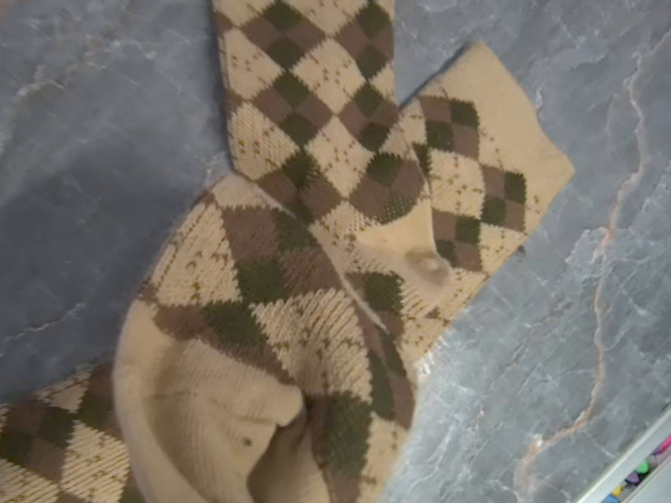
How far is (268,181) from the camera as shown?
0.199 metres

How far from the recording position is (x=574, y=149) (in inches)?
10.20

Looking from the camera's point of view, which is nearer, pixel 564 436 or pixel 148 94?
pixel 148 94

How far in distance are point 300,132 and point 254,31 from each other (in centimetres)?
4.1

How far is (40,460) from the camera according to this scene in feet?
0.512

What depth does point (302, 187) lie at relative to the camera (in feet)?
0.667

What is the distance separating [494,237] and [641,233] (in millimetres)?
81

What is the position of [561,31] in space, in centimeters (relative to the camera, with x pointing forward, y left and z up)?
(26.2, -9.8, 9.1)

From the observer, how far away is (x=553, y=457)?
0.240m

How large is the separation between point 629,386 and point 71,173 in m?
0.265

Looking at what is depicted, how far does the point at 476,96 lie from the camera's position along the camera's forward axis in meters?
0.238

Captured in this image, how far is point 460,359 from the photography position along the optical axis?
0.227 meters

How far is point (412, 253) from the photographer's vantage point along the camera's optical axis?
21.8 centimetres

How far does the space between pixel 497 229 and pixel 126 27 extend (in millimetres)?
171

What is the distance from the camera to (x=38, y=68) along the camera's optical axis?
0.175 m

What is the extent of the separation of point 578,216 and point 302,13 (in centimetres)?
15.1

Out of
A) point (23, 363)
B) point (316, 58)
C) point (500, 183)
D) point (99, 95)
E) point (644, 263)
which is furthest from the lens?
point (644, 263)

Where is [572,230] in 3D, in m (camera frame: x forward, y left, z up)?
(0.255, -0.105, 0.007)

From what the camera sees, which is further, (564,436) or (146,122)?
(564,436)

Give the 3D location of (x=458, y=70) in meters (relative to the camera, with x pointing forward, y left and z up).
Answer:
(0.237, -0.049, 0.070)

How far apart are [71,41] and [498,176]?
0.181 metres

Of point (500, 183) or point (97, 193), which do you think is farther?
point (500, 183)

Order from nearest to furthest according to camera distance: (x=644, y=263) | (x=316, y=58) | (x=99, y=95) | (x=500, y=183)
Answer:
(x=99, y=95) < (x=316, y=58) < (x=500, y=183) < (x=644, y=263)
